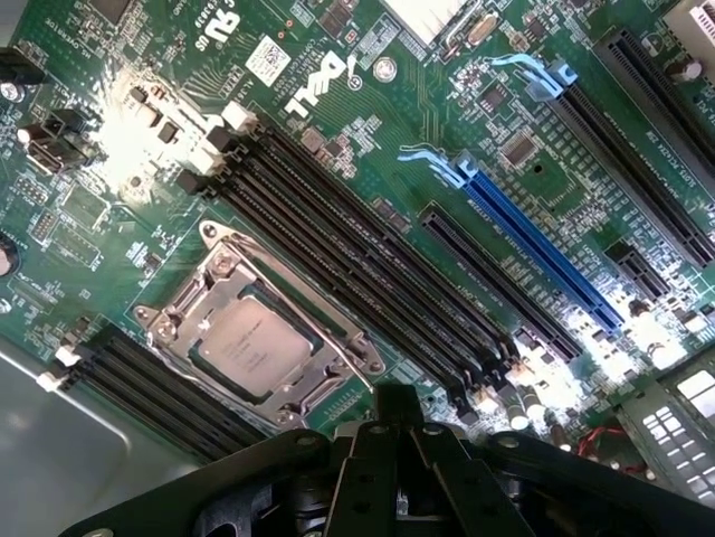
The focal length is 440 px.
Question: Which is at a greater distance from the camera, pixel 137,83 or pixel 70,397?
Answer: pixel 70,397

Question: Which is at a greater distance from the camera, the cpu at 251,346 or pixel 283,441?
Answer: the cpu at 251,346

Question: Which is at a greater distance from the camera, pixel 91,348 or pixel 341,22?
Answer: pixel 91,348

Question: Could you check if pixel 415,223 is closer to the camera than 110 millimeters? Reply YES or NO.
Answer: NO

